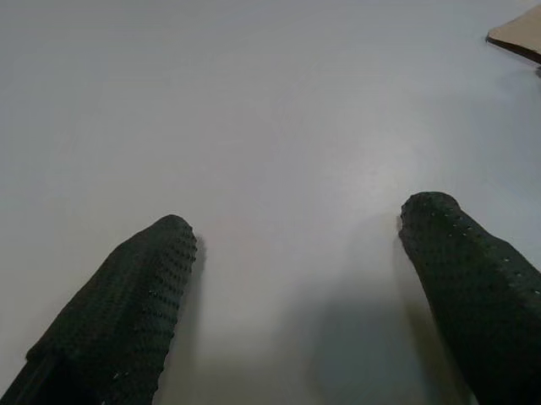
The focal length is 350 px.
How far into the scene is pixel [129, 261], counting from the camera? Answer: 2.8 inches
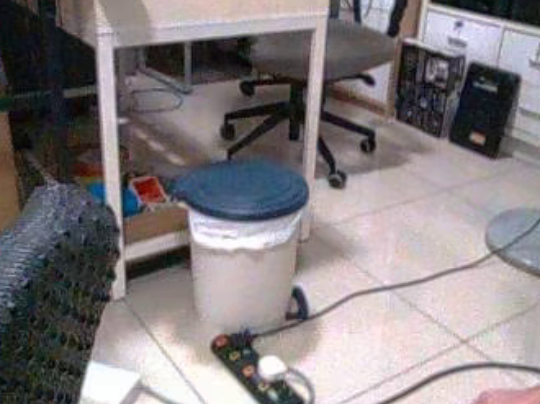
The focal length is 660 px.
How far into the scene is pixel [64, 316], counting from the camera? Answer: 3.2 inches
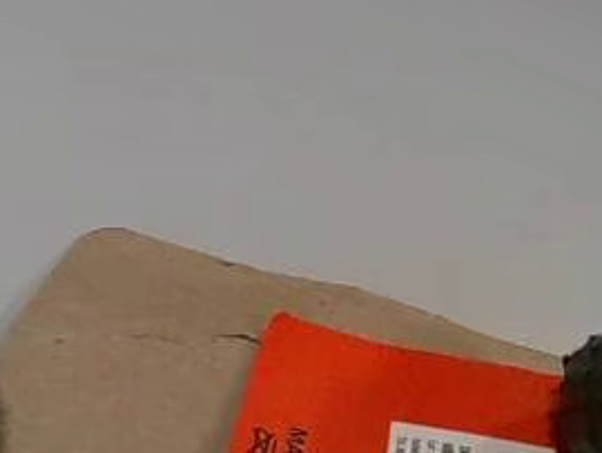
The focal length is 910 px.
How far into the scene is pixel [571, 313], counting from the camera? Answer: 5.5 inches
